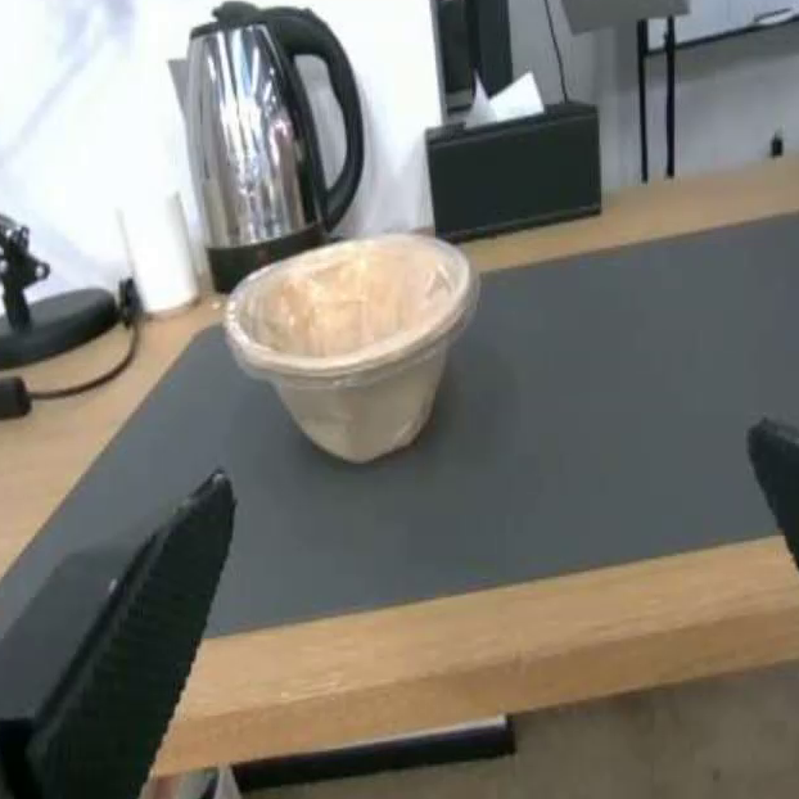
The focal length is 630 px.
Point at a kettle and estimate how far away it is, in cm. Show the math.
Position in the image: (270, 207)
Opposite edges: (189, 153), (363, 124)
Size in pixels = √((363 − 189)² + (153 − 124)²) = 176 px
True size ≈ 20.0 cm
Depth = focal length × true size ÷ size in pixels = 630 × 20.0 ÷ 176 = 71.6 cm
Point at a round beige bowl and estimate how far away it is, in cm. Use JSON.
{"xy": [352, 323], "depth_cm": 45.1}
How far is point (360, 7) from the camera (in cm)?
77.3
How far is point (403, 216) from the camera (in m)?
0.848
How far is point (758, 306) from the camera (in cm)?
43.0
